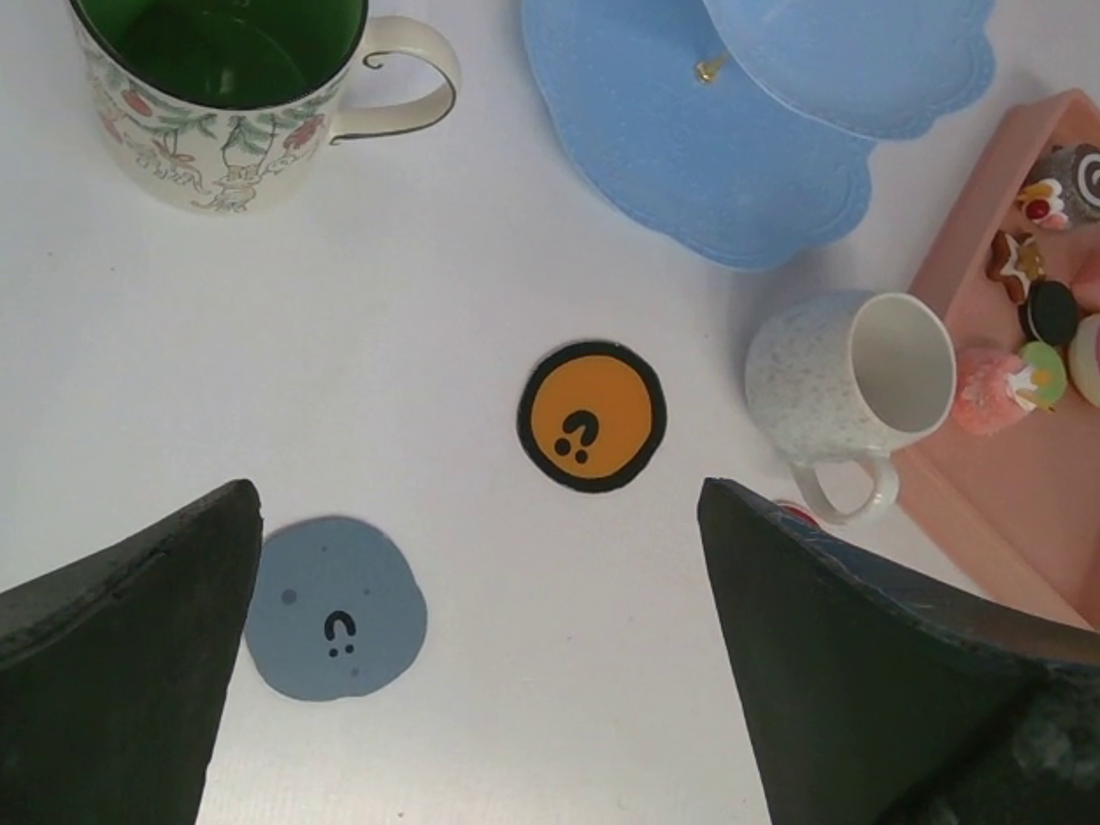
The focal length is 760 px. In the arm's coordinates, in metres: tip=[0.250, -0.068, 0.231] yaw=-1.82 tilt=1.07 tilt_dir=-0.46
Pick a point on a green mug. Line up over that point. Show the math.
Green mug: pixel (218, 79)
Going straight down, the gripper lands at: (312, 509)
Gap right in the image: about -0.053 m
Gap up in the image: about 0.202 m
Image right, in the arm's axes = (cos(yaw), sin(yaw)) = (cos(-1.82), sin(-1.82)) = (-0.247, -0.969)
Image up, in the arm's axes = (-sin(yaw), cos(yaw)) = (0.969, -0.247)
Move = gap right * image right + gap up * image up = -0.053 * (-0.247, -0.969) + 0.202 * (0.969, -0.247) = (0.209, 0.001) m
New position = tip + move = (0.250, -0.068) + (0.209, 0.001) = (0.459, -0.067) m
Distance to move = sqrt(0.209^2 + 0.001^2) = 0.209 m
Lined up to begin with (within 0.02 m)? 0.209 >= 0.02, so no
